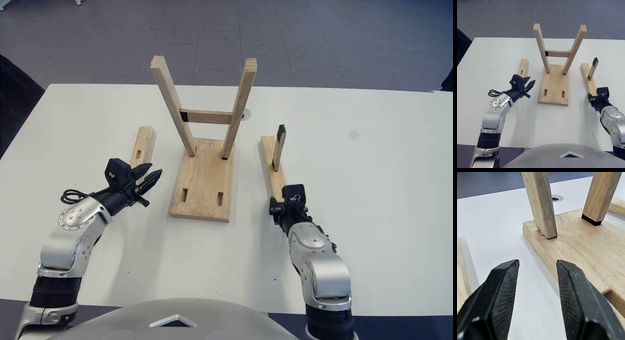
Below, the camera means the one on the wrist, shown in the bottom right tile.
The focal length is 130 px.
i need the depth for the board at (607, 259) around 158 mm
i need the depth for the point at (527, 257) around 197 mm
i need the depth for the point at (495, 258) around 194 mm
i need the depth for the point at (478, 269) around 178 mm
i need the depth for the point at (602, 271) around 144 mm
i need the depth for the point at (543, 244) around 179 mm
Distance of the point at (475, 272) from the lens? around 175 mm
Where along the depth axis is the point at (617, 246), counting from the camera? around 177 mm
